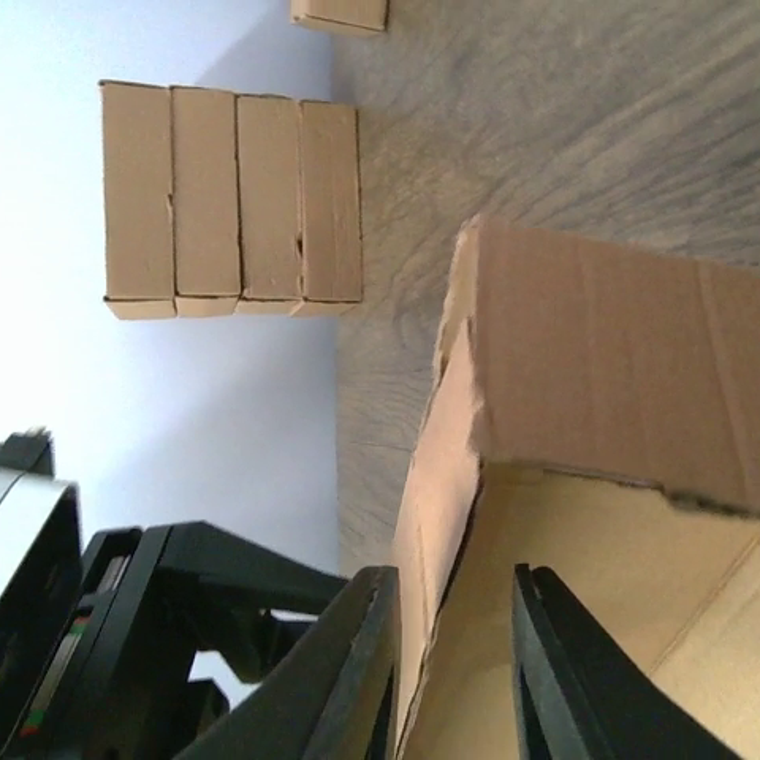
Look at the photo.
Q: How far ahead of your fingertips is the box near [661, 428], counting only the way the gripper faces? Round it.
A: 0.01 metres
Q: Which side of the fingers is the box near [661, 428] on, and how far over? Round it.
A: 0.03 metres right
